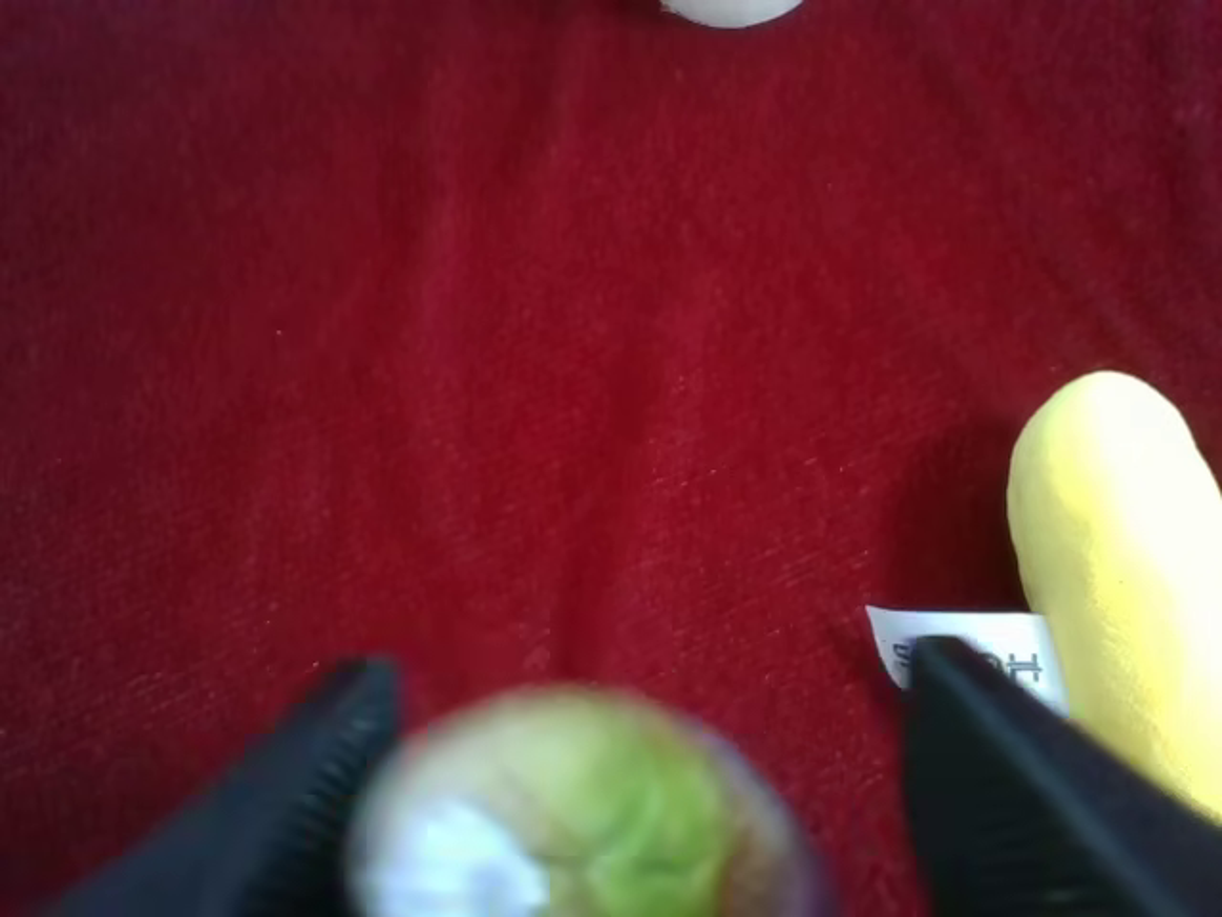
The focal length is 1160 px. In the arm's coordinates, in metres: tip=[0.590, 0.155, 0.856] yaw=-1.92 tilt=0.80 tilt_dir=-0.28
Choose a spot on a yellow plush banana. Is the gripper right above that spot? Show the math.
Yellow plush banana: at (1114, 501)
Where the gripper would land: (688, 826)
Offset right in the picture ≈ 0.081 m
Offset up in the picture ≈ 0.051 m
Picture right, in the arm's axes = (cos(yaw), sin(yaw)) = (cos(-1.92), sin(-1.92)) = (-0.342, -0.940)
Picture up, in the arm's axes = (-sin(yaw), cos(yaw)) = (0.940, -0.342)
Move = offset right · picture right + offset up · picture up = 0.081 · (-0.342, -0.940) + 0.051 · (0.940, -0.342) = (0.020, -0.094) m
New position = tip + move = (0.590, 0.155) + (0.020, -0.094) = (0.610, 0.061) m
Length of the move = √(0.020² + (-0.094)²) = 0.096 m
Lined up (within 0.02 m)? 0.096 ≥ 0.02, so no
